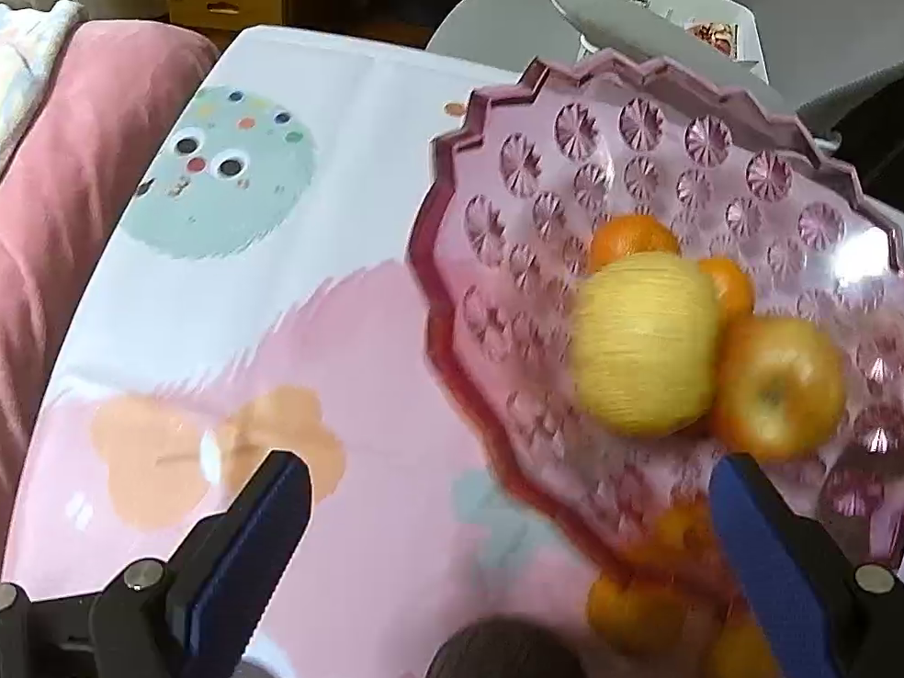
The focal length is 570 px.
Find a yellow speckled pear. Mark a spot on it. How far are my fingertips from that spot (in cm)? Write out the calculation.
Where the fingertips would meet: at (502, 457), depth ≈ 13.1 cm
Yellow speckled pear: at (646, 318), depth ≈ 20.8 cm
Forward = object depth - fingertip depth = 20.8 - 13.1 = 7.7 cm
Right of the fingertips ≈ 5.3 cm
Down from the fingertips ≈ -3.1 cm
Straight-line distance = √(forward² + right² + down²) = √(7.7² + 5.3² + (-3.1)²) = 9.8 cm
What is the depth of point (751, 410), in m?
0.218
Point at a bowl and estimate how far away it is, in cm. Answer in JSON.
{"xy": [559, 152], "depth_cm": 27.1}
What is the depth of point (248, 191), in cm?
26.6
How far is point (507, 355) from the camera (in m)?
0.212
